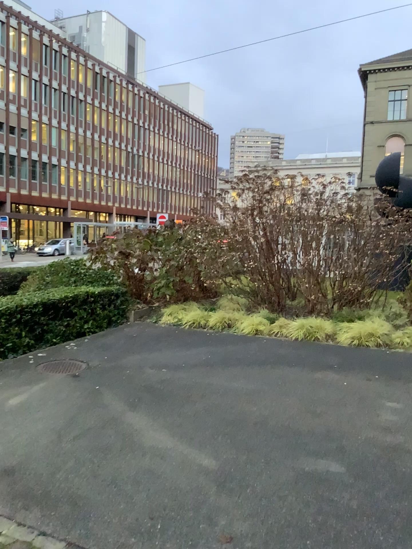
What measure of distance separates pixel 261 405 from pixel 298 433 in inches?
26.9

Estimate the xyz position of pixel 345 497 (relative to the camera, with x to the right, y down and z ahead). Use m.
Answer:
(0.89, 1.45, 2.89)

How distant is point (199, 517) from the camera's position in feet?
8.69

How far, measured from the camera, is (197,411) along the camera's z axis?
4332 millimetres

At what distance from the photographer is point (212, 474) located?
3.16 m

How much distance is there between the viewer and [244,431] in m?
3.89

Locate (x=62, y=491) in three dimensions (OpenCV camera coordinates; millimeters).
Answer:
(-909, 1417, 2904)

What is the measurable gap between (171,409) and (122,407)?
0.48 metres

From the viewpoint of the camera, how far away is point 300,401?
4613mm

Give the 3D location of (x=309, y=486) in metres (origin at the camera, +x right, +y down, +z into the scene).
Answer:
(0.68, 1.44, 3.00)

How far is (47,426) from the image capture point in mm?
3941

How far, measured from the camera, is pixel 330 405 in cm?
450

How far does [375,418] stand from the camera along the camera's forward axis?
420 cm

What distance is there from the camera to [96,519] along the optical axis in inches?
103
